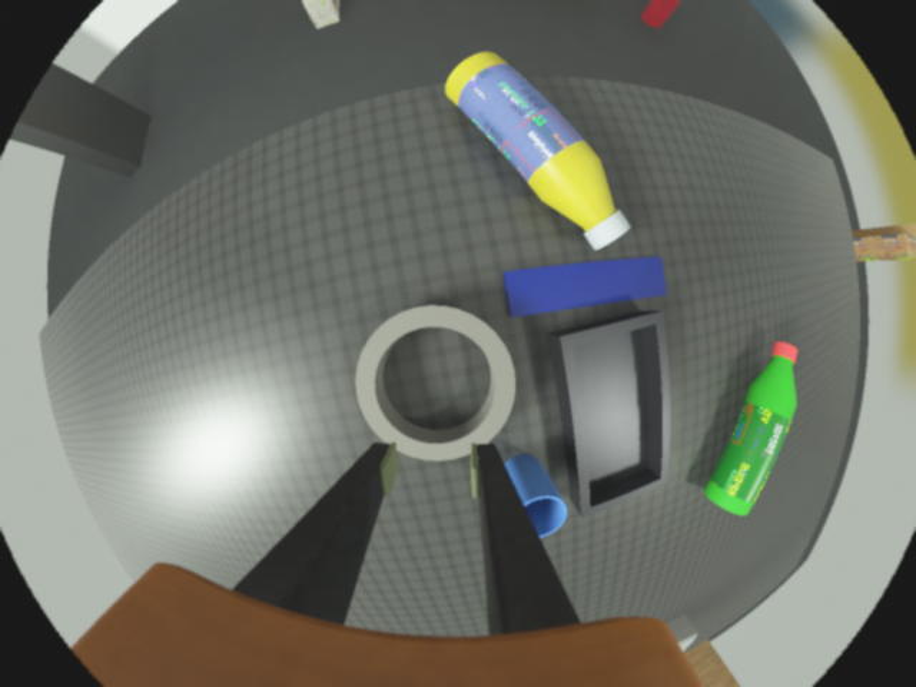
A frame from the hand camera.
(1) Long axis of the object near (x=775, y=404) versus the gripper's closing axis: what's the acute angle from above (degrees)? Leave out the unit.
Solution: 70
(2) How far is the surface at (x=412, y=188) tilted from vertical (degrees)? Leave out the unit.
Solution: 90
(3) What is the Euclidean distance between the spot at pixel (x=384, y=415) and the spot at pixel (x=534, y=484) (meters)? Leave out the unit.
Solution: 0.10
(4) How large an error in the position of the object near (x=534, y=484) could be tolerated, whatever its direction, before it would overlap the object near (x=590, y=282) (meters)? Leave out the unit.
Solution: 0.10
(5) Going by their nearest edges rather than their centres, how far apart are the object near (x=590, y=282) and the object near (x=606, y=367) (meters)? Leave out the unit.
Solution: 0.01
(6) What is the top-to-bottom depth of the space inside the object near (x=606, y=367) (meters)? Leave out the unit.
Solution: 0.02
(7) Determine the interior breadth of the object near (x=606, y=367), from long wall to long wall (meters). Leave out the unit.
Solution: 0.07
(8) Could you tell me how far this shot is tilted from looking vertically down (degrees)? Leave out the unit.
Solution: 6
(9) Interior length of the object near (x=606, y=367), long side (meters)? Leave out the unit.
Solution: 0.13
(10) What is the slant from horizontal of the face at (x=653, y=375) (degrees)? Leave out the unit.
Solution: 88
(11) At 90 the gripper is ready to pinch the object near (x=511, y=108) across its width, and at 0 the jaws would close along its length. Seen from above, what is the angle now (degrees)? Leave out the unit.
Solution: 54
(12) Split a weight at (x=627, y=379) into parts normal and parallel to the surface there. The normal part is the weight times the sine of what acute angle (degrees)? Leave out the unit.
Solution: 90
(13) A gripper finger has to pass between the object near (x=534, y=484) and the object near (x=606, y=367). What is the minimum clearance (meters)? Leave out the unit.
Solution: 0.02
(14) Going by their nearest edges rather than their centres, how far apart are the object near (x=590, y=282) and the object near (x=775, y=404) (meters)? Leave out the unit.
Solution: 0.14
